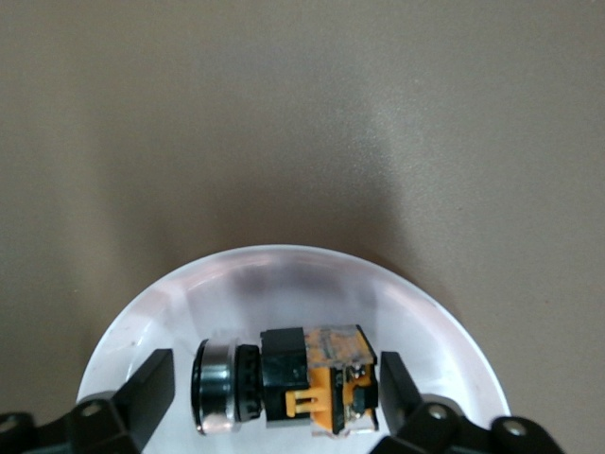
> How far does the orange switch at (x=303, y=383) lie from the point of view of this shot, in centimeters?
12.5
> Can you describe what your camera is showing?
A black, orange and silver electrical-looking part lies on a round white plate, with two black gripper fingers on either side of it and a plain brownish-grey surface behind.
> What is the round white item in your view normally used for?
Serving or holding food
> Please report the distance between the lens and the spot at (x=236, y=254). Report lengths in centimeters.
15.2
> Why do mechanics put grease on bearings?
Grease reduces friction and wear so the bearings turn smoothly and last longer.
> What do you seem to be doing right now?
Picking up or placing a small part
